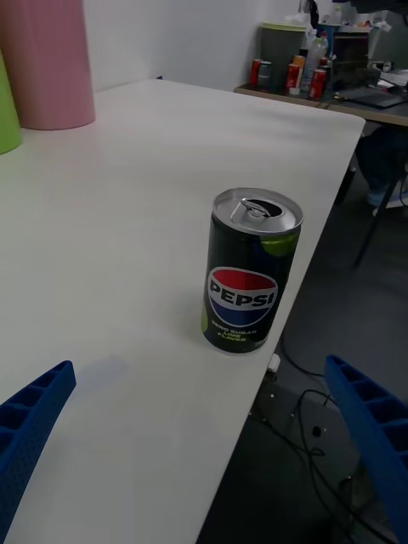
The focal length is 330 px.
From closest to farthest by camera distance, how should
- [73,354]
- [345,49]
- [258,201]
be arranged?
[258,201] → [73,354] → [345,49]

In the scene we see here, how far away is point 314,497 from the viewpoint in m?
0.773

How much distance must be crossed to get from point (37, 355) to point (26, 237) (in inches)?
5.92

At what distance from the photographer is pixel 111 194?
16.03 inches

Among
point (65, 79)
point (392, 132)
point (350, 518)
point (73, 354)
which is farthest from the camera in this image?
point (392, 132)

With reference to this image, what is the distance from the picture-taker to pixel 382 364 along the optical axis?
4.084ft

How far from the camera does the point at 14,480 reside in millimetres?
94

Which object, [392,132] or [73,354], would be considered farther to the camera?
[392,132]

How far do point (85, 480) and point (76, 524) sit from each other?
18 mm

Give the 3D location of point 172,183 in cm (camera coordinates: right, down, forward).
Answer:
(-3.9, -12.0, 44.1)

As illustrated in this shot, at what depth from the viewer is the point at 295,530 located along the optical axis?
72.7cm

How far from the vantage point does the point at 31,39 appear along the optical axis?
1.591 ft

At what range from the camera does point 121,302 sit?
0.269 metres

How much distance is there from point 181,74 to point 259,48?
28.68 inches

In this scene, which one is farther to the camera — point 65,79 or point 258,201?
point 65,79

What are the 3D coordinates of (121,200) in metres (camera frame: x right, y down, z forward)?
(-0.097, -0.088, 0.397)

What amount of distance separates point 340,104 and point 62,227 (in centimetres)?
142.1

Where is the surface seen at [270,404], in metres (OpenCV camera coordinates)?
(0.197, 0.379, 0.966)

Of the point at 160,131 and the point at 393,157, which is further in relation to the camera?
the point at 393,157

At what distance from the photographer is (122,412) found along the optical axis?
0.654 feet

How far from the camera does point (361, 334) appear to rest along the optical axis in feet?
4.467

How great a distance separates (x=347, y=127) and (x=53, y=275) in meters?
0.683

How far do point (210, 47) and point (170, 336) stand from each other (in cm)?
126.9
